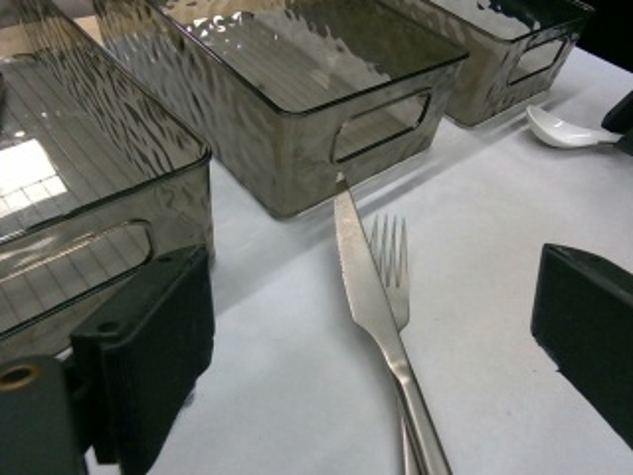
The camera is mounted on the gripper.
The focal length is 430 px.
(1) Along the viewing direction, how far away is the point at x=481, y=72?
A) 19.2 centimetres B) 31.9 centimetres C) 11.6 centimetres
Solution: B) 31.9 centimetres
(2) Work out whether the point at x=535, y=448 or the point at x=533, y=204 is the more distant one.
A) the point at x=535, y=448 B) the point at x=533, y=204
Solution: B) the point at x=533, y=204
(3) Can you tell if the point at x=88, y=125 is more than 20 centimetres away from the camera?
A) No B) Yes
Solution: B) Yes
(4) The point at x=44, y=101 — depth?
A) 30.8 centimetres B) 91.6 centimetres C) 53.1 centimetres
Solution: A) 30.8 centimetres
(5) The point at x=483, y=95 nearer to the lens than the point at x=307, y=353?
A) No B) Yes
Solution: A) No
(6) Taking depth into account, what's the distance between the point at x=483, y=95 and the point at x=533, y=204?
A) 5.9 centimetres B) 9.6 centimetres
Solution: B) 9.6 centimetres
